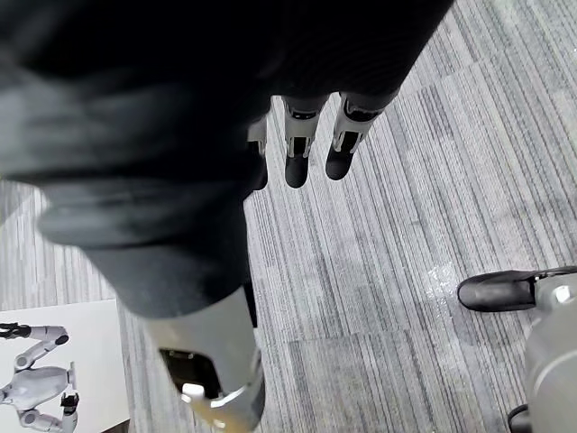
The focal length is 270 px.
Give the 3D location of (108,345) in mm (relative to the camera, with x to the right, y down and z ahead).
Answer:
(-597, 408, 952)

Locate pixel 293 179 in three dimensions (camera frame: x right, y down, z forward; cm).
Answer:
(0.9, -3.3, 18.3)

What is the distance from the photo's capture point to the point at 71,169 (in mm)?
52

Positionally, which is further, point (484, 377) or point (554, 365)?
point (484, 377)

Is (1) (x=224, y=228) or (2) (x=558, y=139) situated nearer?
(1) (x=224, y=228)

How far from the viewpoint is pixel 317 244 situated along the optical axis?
2.130 feet

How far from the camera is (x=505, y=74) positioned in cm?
51.7

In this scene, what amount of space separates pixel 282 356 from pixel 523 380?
472mm

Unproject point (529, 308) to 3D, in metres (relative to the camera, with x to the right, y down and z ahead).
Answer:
(0.400, 0.127, 0.434)

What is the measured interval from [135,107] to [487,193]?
0.629 metres

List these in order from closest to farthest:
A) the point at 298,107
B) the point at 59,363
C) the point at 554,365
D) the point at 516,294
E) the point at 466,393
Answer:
the point at 298,107
the point at 554,365
the point at 516,294
the point at 466,393
the point at 59,363

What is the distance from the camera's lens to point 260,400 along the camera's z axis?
3.87 inches

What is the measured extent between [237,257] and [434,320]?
0.578m

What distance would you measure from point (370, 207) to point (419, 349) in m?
0.302

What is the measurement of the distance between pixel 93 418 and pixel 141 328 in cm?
28.7

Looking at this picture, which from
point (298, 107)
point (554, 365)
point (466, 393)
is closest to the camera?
point (298, 107)

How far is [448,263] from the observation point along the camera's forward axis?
532 millimetres

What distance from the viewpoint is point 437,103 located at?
56.7 cm

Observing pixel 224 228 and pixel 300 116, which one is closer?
pixel 224 228

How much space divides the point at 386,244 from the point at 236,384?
1.816 feet

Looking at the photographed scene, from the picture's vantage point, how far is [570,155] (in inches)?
18.35

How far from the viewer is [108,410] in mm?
896

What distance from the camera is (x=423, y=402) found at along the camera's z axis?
527 mm
